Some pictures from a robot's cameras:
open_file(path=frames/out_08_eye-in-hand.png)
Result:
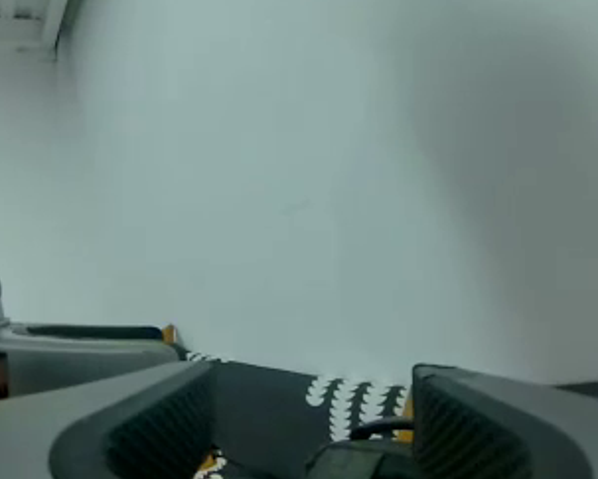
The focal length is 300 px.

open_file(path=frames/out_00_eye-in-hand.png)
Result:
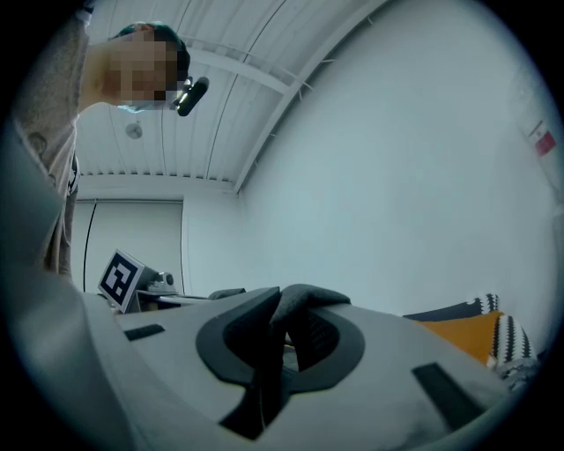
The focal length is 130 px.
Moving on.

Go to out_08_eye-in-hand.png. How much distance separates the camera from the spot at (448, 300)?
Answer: 42.6 cm
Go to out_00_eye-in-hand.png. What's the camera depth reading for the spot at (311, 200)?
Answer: 111.2 cm
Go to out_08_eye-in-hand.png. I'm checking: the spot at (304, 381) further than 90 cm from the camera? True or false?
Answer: false
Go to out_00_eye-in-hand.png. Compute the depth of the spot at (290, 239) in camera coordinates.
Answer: 131.0 cm
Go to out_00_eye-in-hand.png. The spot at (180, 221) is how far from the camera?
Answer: 186.5 cm
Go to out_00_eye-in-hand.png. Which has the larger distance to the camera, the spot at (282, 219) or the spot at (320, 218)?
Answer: the spot at (282, 219)
